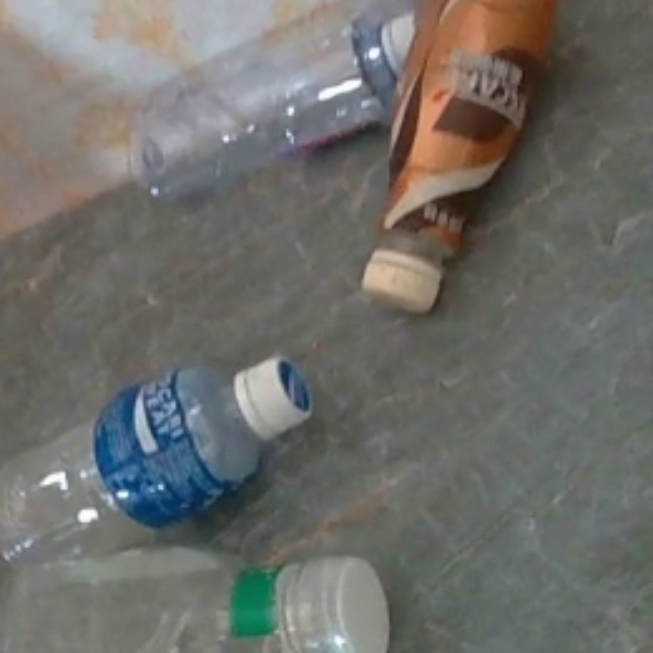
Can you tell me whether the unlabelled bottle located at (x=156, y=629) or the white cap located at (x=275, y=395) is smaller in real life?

the white cap

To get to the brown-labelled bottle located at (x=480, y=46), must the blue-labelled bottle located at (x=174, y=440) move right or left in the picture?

right

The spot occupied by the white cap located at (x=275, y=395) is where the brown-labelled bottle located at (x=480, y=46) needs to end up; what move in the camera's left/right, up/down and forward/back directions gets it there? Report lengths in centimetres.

left 9.0 cm, down 14.9 cm, back 1.0 cm

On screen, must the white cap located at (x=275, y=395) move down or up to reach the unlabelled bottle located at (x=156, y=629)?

down

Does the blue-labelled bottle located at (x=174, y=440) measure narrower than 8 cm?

yes

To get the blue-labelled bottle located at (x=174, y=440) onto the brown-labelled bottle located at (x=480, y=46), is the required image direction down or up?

up

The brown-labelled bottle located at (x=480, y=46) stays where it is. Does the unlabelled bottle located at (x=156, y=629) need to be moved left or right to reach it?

right

